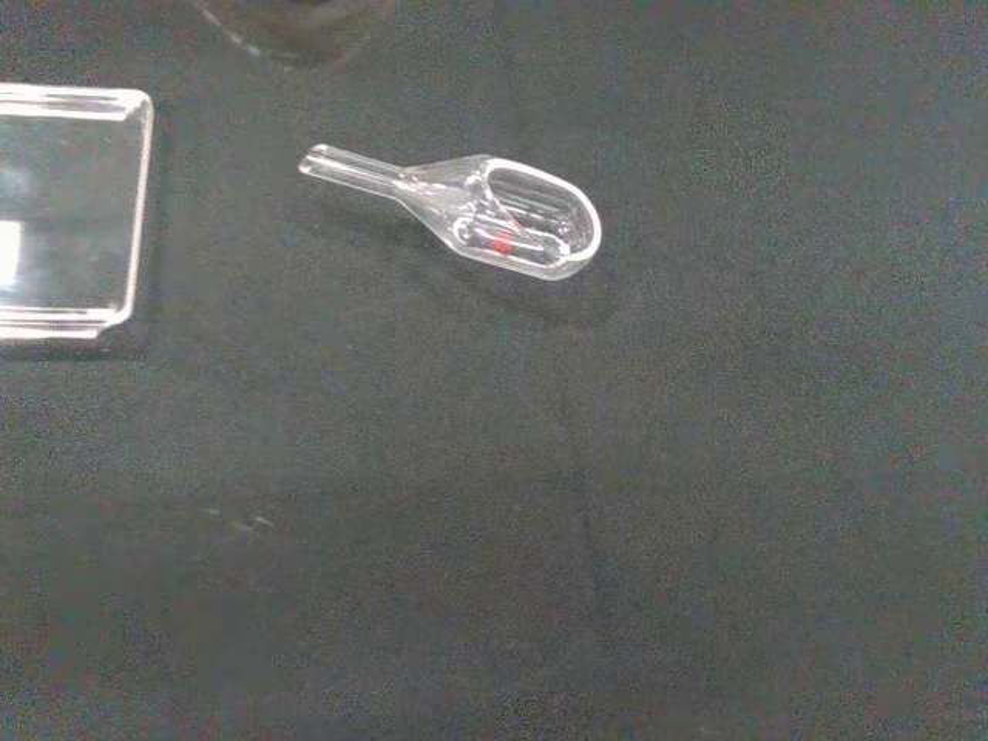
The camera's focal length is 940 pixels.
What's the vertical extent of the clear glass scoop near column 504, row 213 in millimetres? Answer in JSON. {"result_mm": 21}
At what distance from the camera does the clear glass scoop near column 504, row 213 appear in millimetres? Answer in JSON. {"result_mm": 338}
